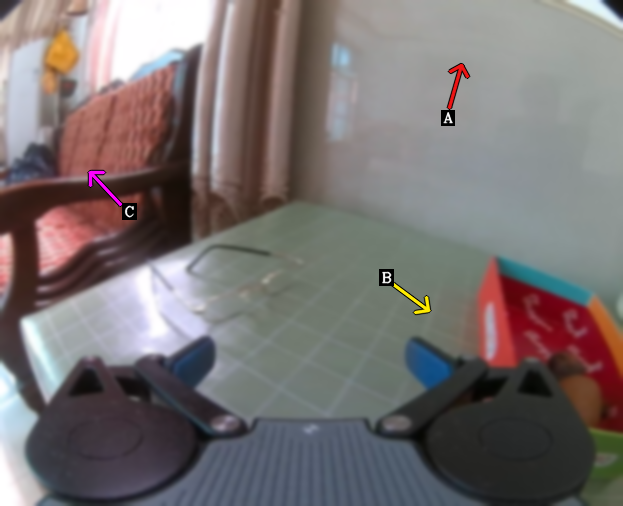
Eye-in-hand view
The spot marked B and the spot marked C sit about 47.7 inches from each other.
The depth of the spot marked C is 33.3 inches.
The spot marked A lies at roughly 14.5 inches from the camera.
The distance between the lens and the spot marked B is 11.3 inches.
